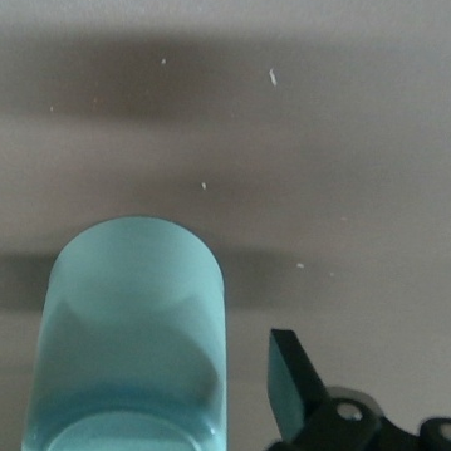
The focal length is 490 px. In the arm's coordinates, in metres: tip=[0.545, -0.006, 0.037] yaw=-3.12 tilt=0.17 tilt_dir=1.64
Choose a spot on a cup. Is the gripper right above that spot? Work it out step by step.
Cup: at (130, 324)
Spot straight below the gripper: (135, 279)
Offset right in the image ≈ 0.000 m
Offset up in the image ≈ 0.018 m, after correcting for the viewing angle (in raw pixels, the point is below the landing spot)
Image right, in the arm's axes = (cos(yaw), sin(yaw)) = (cos(-3.12), sin(-3.12)) = (-1.000, -0.022)
Image up, in the arm's axes = (-sin(yaw), cos(yaw)) = (0.022, -1.000)
Move = offset right × image right + offset up × image up = 0.000 × (-1.000, -0.022) + 0.018 × (0.022, -1.000) = (0.000, -0.018) m
Target = tip + move = (0.545, -0.006) + (0.000, -0.018) = (0.545, -0.024) m
Distance to move = √(0.000² + (-0.018)²) = 0.018 m
Lined up (within 0.02 m)? 0.018 < 0.02, so yes
